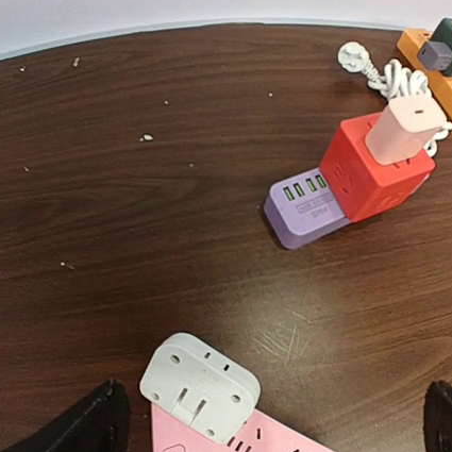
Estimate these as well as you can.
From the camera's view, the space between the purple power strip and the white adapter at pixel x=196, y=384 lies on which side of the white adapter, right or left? right
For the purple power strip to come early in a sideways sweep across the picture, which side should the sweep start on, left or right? right
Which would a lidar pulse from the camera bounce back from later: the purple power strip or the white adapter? the purple power strip
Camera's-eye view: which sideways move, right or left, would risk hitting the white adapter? left
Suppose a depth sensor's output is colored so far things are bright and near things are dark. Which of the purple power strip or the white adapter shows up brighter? the purple power strip
